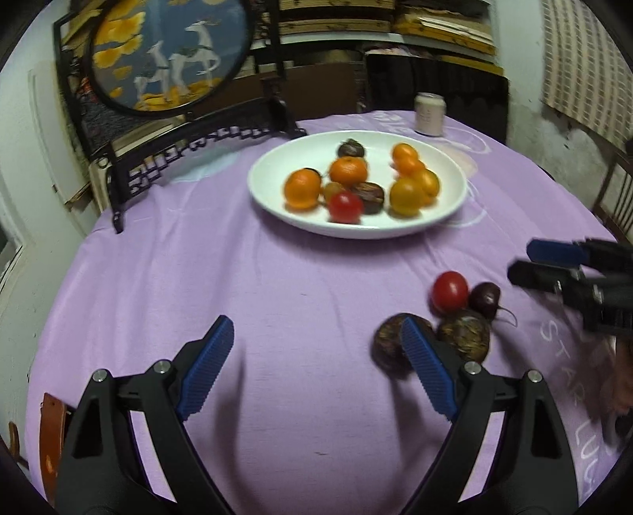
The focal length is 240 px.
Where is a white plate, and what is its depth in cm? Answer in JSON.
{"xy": [315, 151], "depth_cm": 34.7}
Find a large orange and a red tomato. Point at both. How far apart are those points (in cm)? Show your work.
Large orange: pixel (348, 170), depth ≈ 25.0 cm
Red tomato: pixel (449, 294), depth ≈ 14.4 cm
Gap across the image ≈ 12.7 cm
Depth gap = 25.0 − 14.4 = 10.6 cm
Distance = √(gap across the image² + depth gap²) = √(12.7² + 10.6²) = 16.5 cm
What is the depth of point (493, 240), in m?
0.202
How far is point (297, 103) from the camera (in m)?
0.977
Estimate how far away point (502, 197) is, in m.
0.251
